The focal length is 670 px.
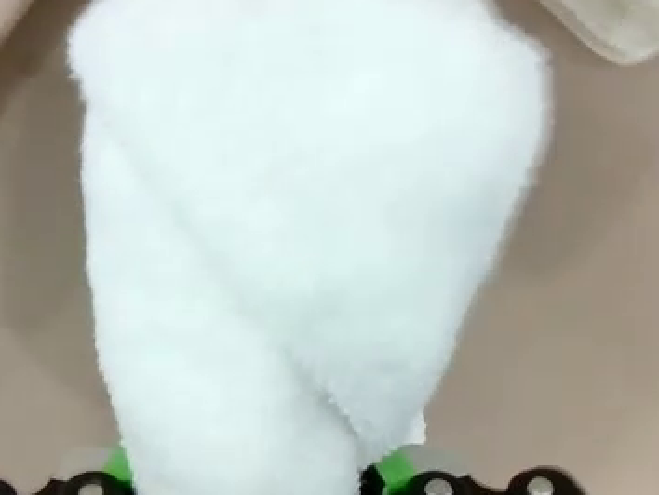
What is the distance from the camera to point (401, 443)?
120 millimetres

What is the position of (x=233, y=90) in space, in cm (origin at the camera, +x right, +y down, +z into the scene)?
(-1.3, -2.1, 8.9)

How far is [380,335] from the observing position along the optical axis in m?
0.10

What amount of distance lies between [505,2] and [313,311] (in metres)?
0.17

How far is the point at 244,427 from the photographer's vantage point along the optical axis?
102 millimetres

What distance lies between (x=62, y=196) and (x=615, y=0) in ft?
0.67

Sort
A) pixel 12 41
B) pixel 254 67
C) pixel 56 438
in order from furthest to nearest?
pixel 56 438 → pixel 12 41 → pixel 254 67

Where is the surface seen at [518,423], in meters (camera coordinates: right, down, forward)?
(0.082, 0.075, 0.276)

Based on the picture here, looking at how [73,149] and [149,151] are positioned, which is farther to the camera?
[73,149]

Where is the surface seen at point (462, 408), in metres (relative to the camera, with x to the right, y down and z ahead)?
(0.055, 0.066, 0.269)

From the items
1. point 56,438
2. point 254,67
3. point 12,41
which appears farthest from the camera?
point 56,438

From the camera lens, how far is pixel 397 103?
9.2cm

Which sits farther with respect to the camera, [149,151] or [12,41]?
[12,41]

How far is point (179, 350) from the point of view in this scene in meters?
0.10

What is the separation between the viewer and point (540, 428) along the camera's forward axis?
0.915 ft

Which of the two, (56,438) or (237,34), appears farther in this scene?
(56,438)

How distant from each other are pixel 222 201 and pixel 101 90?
0.080 ft

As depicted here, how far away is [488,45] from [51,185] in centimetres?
17.3

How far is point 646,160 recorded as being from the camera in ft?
0.82

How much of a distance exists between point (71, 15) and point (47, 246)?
3.22 inches

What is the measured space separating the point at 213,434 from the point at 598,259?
8.03 inches

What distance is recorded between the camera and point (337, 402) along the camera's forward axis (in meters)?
0.11

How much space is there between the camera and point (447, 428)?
270 millimetres
